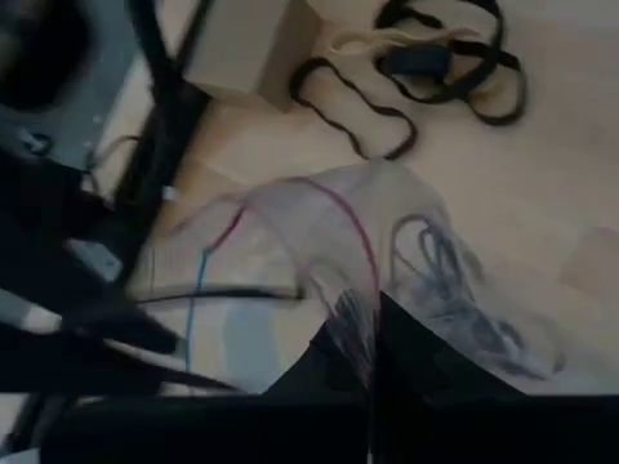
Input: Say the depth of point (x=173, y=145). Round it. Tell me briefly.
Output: Point (x=173, y=145) sits about 48 centimetres away.
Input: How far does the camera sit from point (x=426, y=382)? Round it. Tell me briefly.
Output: Close to 6 centimetres.
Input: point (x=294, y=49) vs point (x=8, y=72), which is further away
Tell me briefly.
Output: Point (x=294, y=49) is further away.
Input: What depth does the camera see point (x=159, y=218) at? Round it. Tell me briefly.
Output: It's about 50 centimetres away.
